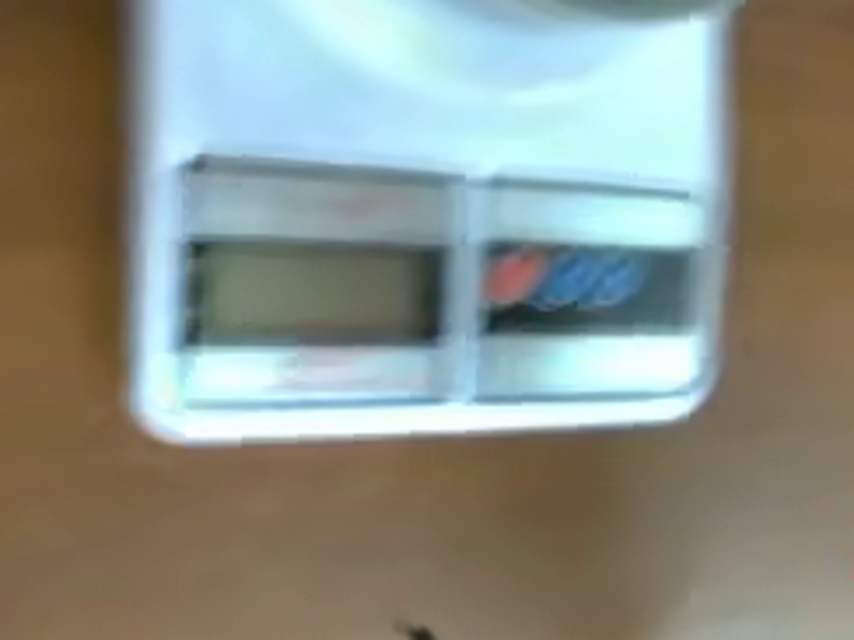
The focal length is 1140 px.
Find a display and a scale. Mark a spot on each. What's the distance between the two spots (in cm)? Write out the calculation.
Display: pixel (274, 292), depth ≈ 25.9 cm
Scale: pixel (432, 169), depth ≈ 27.4 cm
Offset in the image plane ≈ 4.6 cm
Depth offset = 27.4 − 25.9 = 1.5 cm
Straight-line distance = √(offset in the image plane² + depth offset²) = √(4.6² + 1.5²) = 4.8 cm
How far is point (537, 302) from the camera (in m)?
0.29
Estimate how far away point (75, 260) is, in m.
0.26
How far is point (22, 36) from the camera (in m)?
0.26
